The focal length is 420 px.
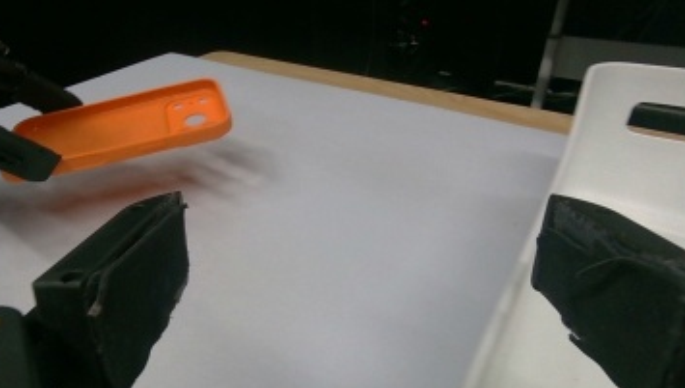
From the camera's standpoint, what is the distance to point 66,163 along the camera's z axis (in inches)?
10.28

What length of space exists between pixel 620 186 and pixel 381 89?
0.315 m

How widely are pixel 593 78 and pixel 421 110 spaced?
0.654ft

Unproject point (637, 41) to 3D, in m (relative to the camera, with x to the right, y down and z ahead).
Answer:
(1.068, -0.554, 1.575)

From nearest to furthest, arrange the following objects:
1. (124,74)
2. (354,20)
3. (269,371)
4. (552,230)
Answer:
1. (552,230)
2. (269,371)
3. (124,74)
4. (354,20)

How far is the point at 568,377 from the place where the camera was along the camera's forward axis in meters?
0.193

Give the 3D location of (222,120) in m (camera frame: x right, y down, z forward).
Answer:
(-0.087, -0.053, 0.297)

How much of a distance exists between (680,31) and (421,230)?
5.810 ft

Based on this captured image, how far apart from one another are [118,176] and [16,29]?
889 mm

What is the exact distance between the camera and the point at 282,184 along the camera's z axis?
0.330 meters

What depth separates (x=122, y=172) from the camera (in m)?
0.348

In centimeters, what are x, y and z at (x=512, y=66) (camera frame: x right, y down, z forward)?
(69.3, -52.4, 175.6)

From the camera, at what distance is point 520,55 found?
67.61 inches

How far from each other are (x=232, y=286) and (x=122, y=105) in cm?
18.1

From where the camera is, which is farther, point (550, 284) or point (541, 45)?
point (541, 45)

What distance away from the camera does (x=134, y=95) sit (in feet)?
1.044

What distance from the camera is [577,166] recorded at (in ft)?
0.949

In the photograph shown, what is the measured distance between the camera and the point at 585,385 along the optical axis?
0.624 feet

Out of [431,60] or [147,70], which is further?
[431,60]

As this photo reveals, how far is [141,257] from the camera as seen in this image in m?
0.072

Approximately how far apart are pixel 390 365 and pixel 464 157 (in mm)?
211

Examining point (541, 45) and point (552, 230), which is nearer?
point (552, 230)

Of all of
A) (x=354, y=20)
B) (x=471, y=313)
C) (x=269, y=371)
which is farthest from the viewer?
(x=354, y=20)
